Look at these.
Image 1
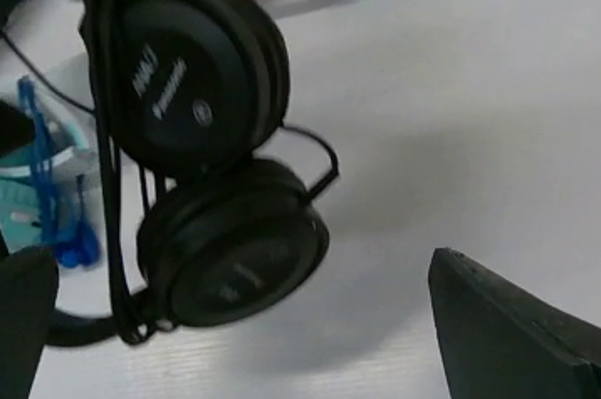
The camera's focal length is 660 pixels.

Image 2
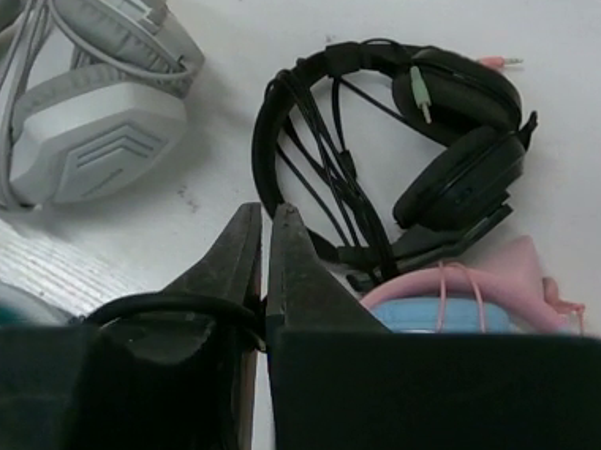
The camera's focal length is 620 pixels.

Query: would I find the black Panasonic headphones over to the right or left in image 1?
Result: left
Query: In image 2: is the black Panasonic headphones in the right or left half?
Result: right
